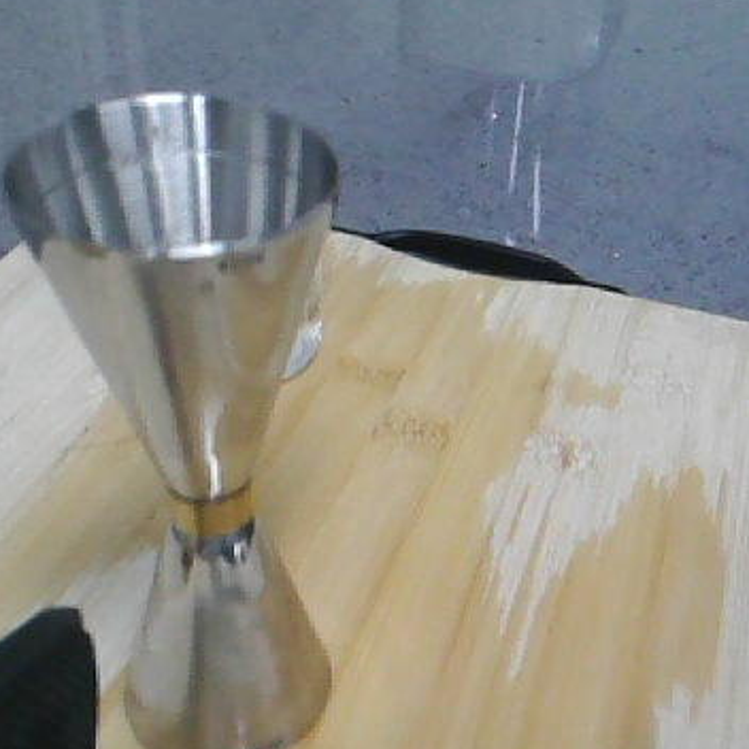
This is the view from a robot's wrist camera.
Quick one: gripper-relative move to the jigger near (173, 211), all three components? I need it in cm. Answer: To get to the jigger: 4.3 cm to the left, 4.1 cm up and 6.5 cm forward.
